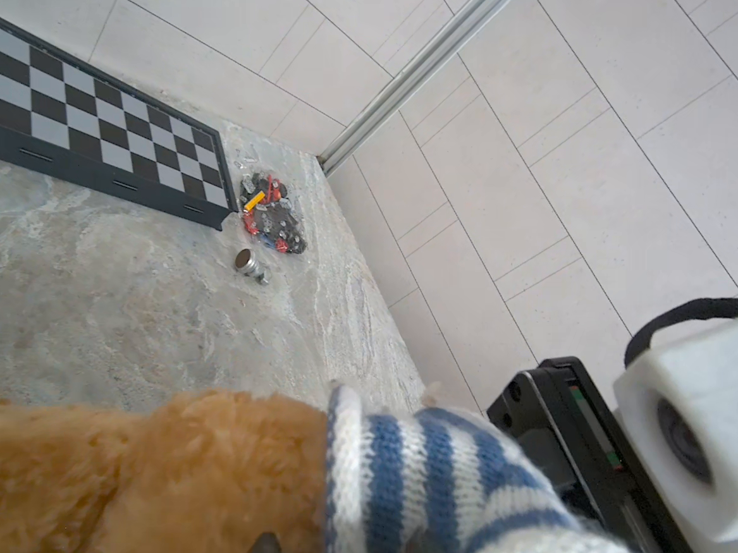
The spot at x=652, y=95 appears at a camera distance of 25.4 in.
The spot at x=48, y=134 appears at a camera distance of 13.8 in.
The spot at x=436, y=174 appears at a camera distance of 31.6 in.
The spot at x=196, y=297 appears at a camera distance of 17.1 in.
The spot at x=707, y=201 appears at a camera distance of 24.0 in.
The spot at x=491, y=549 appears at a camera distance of 3.3 in.
